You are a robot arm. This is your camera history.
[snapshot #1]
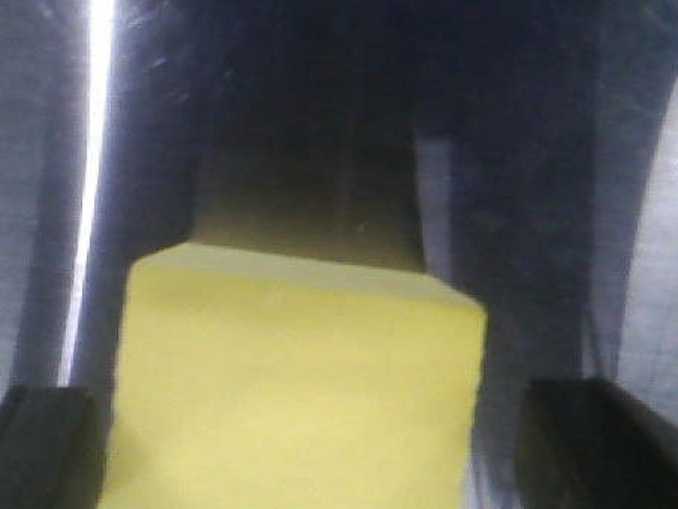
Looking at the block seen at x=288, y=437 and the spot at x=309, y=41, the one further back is the spot at x=309, y=41.
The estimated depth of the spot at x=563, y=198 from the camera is 18.9 centimetres.
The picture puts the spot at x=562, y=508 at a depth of 9.4 centimetres.
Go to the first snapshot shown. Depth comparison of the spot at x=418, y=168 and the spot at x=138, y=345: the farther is the spot at x=418, y=168.
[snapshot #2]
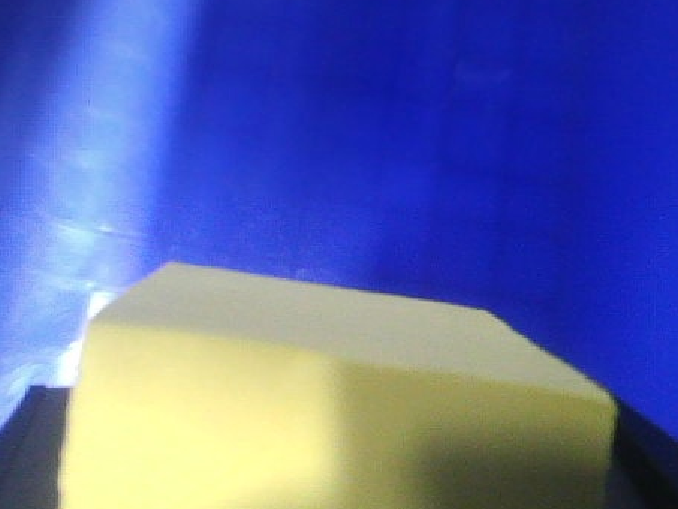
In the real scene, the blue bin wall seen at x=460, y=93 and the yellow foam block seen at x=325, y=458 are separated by 31.8 centimetres, point to point.
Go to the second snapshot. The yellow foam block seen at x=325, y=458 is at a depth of 8.2 centimetres.
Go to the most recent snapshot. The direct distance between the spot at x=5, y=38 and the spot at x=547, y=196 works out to 27.9 centimetres.
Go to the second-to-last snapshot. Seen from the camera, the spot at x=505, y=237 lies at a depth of 18.9 centimetres.
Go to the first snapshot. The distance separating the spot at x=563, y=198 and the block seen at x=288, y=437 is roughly 11.1 centimetres.
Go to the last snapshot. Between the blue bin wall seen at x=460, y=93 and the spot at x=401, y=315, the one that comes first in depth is the spot at x=401, y=315.
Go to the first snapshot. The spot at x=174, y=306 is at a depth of 10.8 centimetres.
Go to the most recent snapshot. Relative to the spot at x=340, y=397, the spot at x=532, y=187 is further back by 28.2 centimetres.
